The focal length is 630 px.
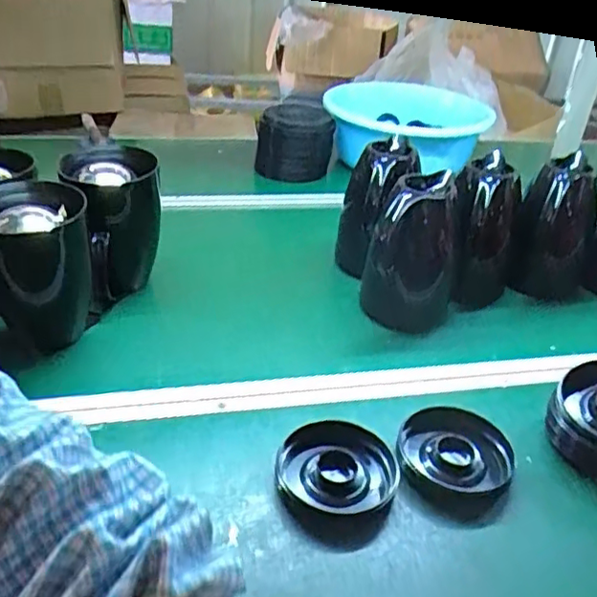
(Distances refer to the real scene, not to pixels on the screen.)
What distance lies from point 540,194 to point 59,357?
2.454 ft

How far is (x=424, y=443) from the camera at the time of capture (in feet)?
2.288

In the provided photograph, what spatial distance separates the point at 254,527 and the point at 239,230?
63.1cm

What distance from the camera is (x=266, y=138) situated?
4.525 ft

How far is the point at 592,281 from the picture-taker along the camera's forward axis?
1048 millimetres

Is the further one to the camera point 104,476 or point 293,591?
point 293,591

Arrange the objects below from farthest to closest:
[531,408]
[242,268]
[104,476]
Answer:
1. [242,268]
2. [531,408]
3. [104,476]

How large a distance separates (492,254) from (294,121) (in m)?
0.517

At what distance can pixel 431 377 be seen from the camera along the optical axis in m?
0.801

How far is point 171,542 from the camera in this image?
219 millimetres

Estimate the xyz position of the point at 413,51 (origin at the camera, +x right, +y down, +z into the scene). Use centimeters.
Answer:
(44.1, -94.7, 239.6)

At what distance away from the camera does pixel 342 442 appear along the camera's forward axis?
66.8cm

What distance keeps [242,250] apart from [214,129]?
997 millimetres

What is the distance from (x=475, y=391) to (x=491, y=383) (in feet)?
0.100

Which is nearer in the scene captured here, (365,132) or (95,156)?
(95,156)

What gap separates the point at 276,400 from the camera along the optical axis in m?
0.742

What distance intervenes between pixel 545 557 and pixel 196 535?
1.540ft

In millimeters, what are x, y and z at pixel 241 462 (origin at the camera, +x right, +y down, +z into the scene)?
(-61, 175, 667)

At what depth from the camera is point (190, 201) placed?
3.901 ft

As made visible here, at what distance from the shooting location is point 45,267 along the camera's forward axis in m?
0.754

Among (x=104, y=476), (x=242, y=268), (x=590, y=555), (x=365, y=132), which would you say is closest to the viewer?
(x=104, y=476)

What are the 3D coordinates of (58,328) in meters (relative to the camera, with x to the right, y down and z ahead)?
(-0.316, 0.040, 0.826)

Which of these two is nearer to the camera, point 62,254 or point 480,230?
point 62,254
